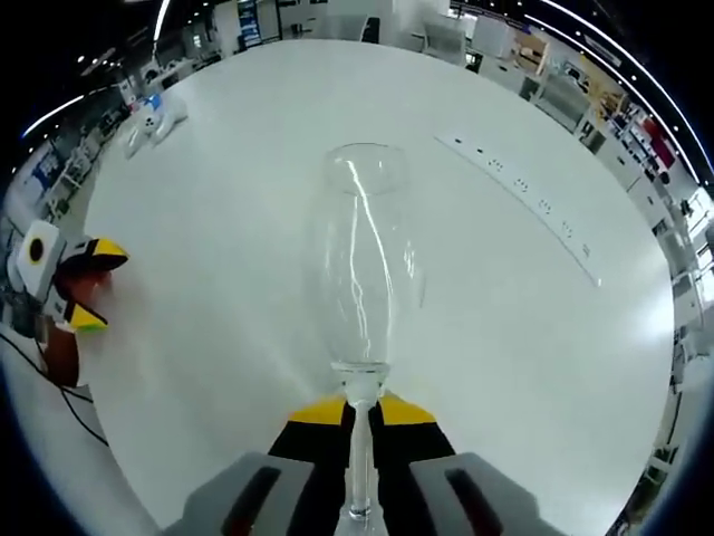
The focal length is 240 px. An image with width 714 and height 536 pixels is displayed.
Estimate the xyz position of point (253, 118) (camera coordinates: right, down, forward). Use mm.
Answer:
(-177, -277, 295)

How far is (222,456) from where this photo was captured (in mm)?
124

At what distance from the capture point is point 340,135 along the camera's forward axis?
0.263 metres

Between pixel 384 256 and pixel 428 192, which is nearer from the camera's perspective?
pixel 384 256

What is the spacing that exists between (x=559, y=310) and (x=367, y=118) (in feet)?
1.137

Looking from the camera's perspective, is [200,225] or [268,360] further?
[200,225]

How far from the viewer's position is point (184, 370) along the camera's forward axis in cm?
14.9

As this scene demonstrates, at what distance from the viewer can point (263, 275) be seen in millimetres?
184

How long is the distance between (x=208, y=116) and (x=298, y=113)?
23.5 cm

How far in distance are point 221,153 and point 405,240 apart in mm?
286

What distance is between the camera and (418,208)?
21.5cm

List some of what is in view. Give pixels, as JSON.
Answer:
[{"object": "glass", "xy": [363, 257]}]

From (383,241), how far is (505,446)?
0.659 ft

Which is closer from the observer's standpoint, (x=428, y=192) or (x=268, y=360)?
(x=268, y=360)

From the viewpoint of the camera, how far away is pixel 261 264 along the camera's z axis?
0.188 metres

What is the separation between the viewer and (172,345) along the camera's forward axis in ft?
0.514

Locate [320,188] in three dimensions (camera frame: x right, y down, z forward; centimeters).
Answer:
(-3.9, -9.7, 22.3)

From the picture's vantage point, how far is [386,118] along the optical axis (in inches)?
11.26
